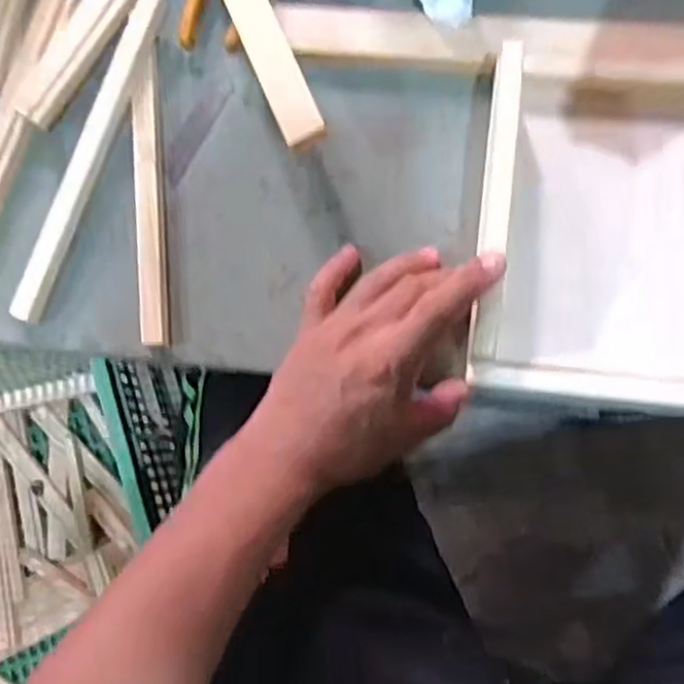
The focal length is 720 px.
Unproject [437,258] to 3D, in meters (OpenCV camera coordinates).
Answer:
(0.060, -0.052, 0.452)

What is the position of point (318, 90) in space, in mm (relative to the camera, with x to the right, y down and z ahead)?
(-15, -167, 488)

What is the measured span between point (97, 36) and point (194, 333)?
20.9cm

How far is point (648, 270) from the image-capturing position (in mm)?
444

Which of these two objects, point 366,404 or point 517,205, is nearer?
point 366,404

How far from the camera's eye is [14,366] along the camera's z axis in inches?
35.16

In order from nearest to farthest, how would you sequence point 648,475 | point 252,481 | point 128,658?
point 128,658
point 252,481
point 648,475

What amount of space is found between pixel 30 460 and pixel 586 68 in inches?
31.47

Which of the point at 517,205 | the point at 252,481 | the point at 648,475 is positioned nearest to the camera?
the point at 252,481

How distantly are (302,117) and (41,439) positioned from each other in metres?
0.670

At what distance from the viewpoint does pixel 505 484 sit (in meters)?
0.891

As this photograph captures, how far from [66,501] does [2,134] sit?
56.0cm

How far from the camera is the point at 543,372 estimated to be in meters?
0.439

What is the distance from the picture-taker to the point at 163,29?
49.8 centimetres

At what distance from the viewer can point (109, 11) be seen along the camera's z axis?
1.622 feet

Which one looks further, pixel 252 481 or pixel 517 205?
pixel 517 205

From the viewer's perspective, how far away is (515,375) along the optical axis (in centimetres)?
43.7

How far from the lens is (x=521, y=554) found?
0.877m

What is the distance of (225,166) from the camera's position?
48.9 centimetres

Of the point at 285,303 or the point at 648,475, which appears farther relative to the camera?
the point at 648,475

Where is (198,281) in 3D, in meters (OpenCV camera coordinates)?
(-0.095, -0.039, 0.477)

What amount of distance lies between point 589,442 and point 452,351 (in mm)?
515

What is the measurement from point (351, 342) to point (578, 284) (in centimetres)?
15.4
